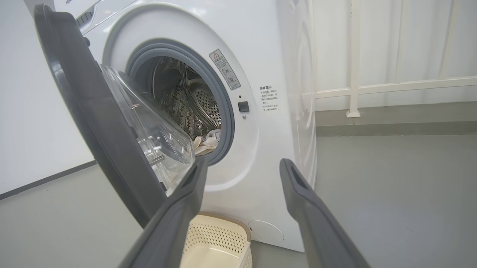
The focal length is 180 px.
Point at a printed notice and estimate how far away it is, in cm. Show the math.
Pixel: (269, 95)
Edges: (267, 85), (271, 110)
Apparent span = √((271 − 267)² + (110 − 85)²) = 25 px
Physical span ≈ 4.5 cm
Distance from the camera = focal length × physical span ÷ apparent span = 180 × 4.5 ÷ 25 = 32.4 cm
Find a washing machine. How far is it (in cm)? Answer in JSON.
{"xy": [231, 45], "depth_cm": 31.9}
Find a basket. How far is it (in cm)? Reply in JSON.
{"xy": [217, 240], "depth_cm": 62.9}
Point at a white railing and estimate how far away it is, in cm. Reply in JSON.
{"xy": [328, 93], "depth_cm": 115.4}
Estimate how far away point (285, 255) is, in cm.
55.9
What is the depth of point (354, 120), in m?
1.084
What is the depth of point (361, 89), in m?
1.068
